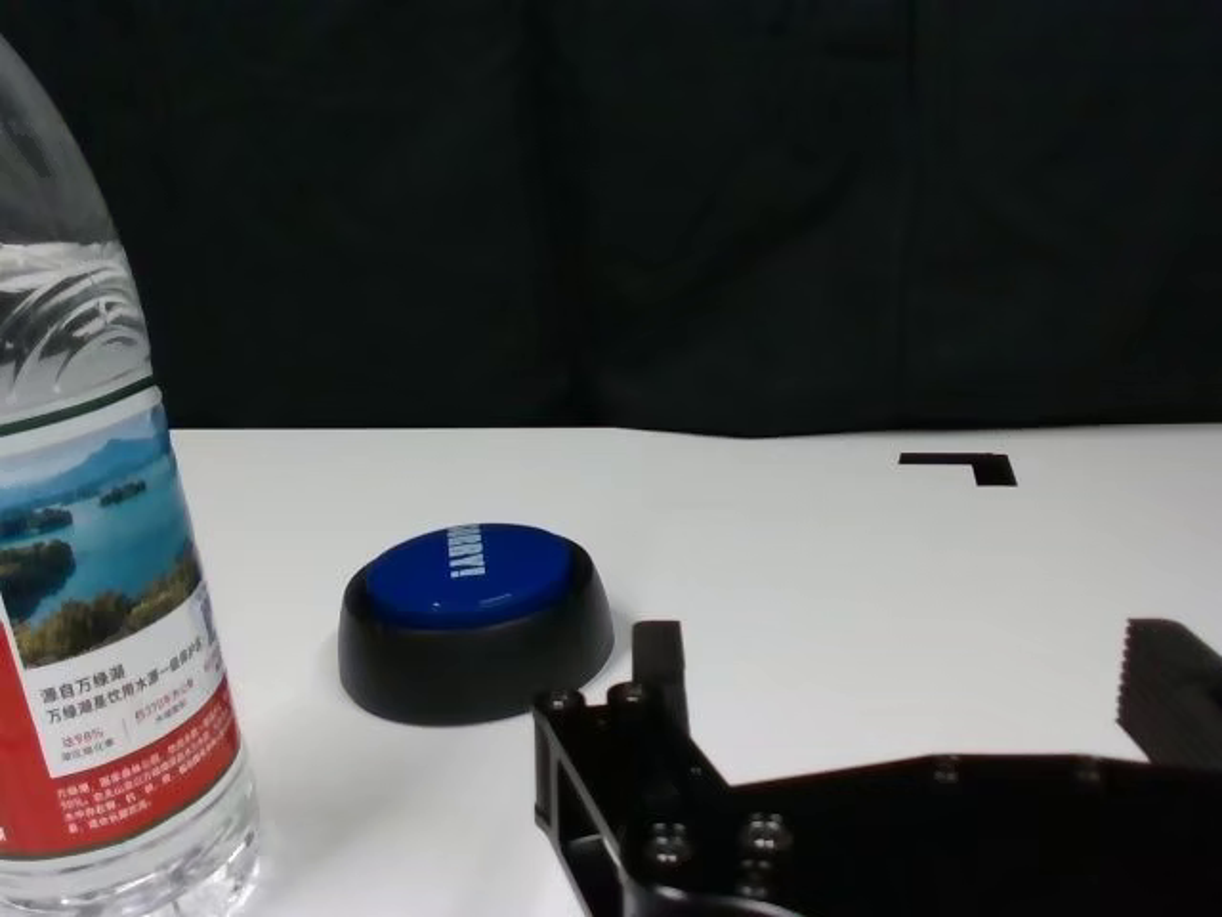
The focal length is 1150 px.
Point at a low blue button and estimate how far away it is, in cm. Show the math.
Location: (461, 577)
Edge pixels: (366, 586), (570, 567)
Apparent span = √((570 − 366)² + (586 − 567)²) = 205 px
Real span ≈ 6.2 cm
Depth = focal length × real span / apparent span = 1150 × 6.2 / 205 = 34.8 cm
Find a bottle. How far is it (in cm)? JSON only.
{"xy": [128, 820], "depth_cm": 23.8}
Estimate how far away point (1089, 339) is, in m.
0.524
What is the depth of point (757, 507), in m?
0.484
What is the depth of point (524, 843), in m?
0.282
